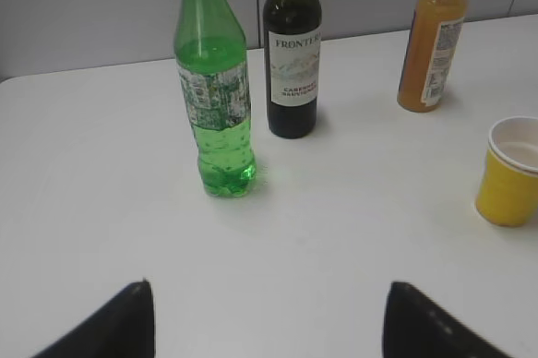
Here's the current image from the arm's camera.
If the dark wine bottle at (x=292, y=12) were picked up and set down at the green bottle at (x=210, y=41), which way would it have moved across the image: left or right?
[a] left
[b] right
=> a
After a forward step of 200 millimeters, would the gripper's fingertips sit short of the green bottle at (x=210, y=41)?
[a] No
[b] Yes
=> b
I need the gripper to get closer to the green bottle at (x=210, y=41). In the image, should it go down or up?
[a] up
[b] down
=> a
